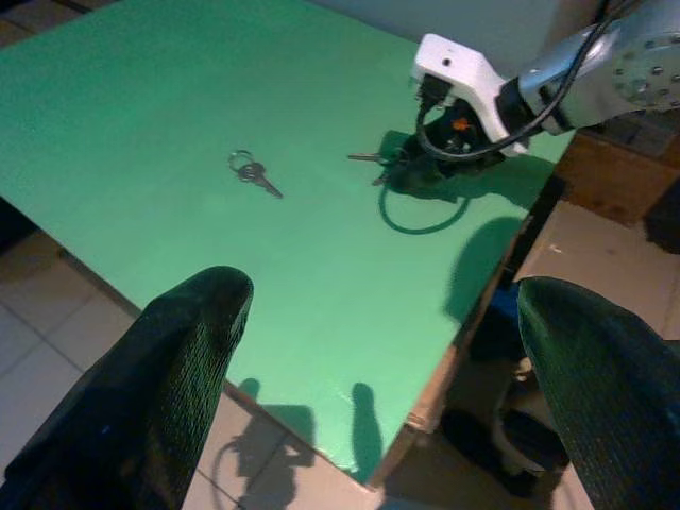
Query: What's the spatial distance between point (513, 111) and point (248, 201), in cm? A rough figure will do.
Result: around 22 cm
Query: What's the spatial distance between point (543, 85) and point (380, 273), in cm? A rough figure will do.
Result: around 17 cm
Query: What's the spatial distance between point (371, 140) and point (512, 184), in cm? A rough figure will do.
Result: around 14 cm
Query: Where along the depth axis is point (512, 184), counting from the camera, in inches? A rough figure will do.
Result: around 15 in
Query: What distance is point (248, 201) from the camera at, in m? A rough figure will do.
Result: around 0.36 m
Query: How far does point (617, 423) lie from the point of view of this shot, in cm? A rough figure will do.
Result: around 7 cm
